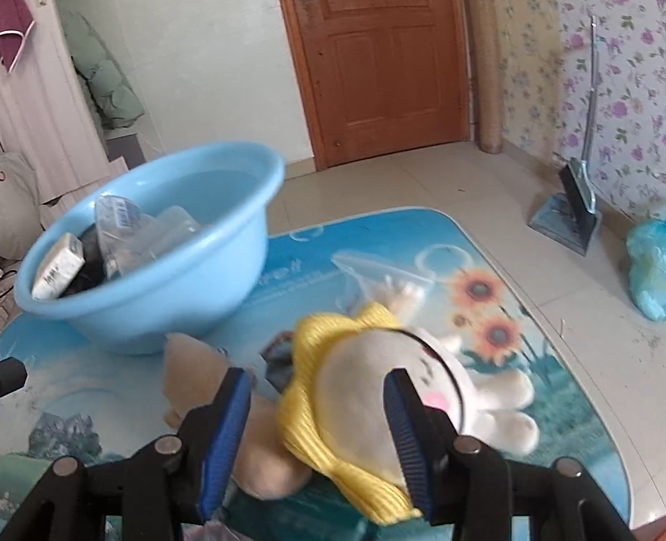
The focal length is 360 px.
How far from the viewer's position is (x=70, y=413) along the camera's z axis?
21.5 centimetres

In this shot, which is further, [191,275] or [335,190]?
[335,190]

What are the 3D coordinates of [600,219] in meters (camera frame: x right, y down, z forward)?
(0.965, -0.191, 1.021)

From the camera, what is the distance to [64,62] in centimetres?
59.3

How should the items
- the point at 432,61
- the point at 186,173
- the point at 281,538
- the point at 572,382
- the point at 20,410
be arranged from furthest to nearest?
1. the point at 432,61
2. the point at 186,173
3. the point at 20,410
4. the point at 572,382
5. the point at 281,538

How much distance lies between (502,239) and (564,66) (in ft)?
2.60

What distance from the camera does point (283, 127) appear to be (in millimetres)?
1583

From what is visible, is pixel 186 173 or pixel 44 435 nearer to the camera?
pixel 44 435

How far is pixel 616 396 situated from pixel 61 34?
5.352 ft

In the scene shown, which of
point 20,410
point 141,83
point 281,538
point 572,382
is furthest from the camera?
point 141,83

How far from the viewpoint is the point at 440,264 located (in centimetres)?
29.0

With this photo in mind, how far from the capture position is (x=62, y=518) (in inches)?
1.66

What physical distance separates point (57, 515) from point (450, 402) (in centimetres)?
14.1

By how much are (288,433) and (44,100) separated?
102.8 centimetres

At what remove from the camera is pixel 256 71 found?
1391 millimetres

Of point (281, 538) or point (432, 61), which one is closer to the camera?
point (281, 538)

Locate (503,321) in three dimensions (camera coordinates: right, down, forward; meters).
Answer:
(0.120, 0.035, 0.231)

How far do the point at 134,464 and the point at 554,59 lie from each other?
5.460 ft

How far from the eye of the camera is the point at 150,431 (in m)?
0.20

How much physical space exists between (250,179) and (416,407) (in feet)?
0.90

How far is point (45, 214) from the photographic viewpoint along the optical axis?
32.58 inches

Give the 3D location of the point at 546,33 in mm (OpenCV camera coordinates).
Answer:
(884, -978, 1039)

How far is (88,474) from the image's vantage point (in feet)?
0.20
